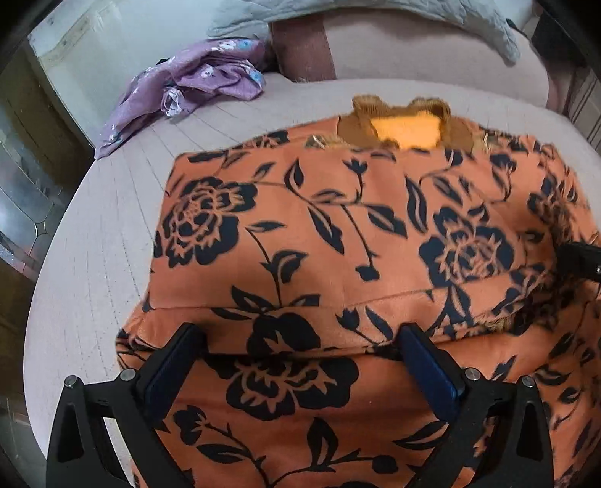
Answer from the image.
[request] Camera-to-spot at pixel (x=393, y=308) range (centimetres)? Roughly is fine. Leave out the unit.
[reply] 11
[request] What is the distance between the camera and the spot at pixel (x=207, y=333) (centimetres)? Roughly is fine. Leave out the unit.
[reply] 11
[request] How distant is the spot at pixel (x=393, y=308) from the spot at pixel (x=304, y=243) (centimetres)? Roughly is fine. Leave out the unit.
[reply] 6
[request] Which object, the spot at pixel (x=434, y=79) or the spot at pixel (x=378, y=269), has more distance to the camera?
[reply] spot at pixel (x=434, y=79)
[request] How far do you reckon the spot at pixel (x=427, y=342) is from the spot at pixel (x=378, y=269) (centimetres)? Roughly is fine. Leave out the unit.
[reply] 4
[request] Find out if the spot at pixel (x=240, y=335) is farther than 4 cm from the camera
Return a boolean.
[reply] true
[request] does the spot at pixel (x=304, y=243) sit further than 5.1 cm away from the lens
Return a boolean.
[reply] true
